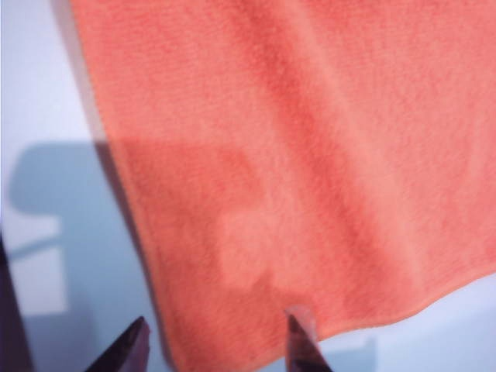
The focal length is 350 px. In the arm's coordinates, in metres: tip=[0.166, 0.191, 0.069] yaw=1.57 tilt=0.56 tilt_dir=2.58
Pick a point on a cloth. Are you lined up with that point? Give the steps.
Cloth: at (304, 149)
Where the gripper would land: (196, 275)
Error right in the image ≈ 0.041 m
Error up in the image ≈ 0.049 m
Image right, in the arm's axes = (cos(yaw), sin(yaw)) = (cos(1.57), sin(1.57)) = (0.001, 1.000)
Image up, in the arm's axes = (-sin(yaw), cos(yaw)) = (-1.000, 0.001)
Move = error right × image right + error up × image up = 0.041 × (0.001, 1.000) + 0.049 × (-1.000, 0.001) = (-0.049, 0.041) m
Goal = tip + move = (0.166, 0.191) + (-0.049, 0.041) = (0.117, 0.232) m
Length of the move = √((-0.049)² + 0.041²) = 0.064 m
Lined up (within 0.02 m)? 0.064 ≥ 0.02, so no
